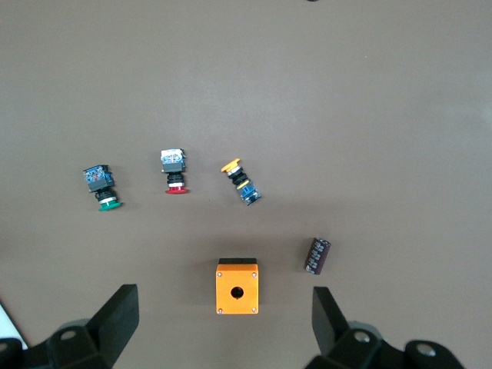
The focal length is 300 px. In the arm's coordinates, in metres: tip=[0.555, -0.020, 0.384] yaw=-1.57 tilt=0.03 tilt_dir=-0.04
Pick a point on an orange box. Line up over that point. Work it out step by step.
Orange box: pixel (236, 274)
Spot straight below the gripper: (239, 200)
Error right in the image: about -0.007 m
Error up in the image: about -0.120 m
Image right, in the arm's axes = (cos(yaw), sin(yaw)) = (cos(-1.57), sin(-1.57)) = (0.001, -1.000)
Image up, in the arm's axes = (-sin(yaw), cos(yaw)) = (1.000, 0.001)
Move = error right * image right + error up * image up = -0.007 * (0.001, -1.000) + (-0.120) * (1.000, 0.001) = (-0.120, 0.007) m
New position = tip + move = (0.555, -0.020) + (-0.120, 0.007) = (0.435, -0.013) m
Distance to move = sqrt((-0.120)^2 + 0.007^2) = 0.120 m
Already lined up (within 0.02 m)? 0.120 >= 0.02, so no
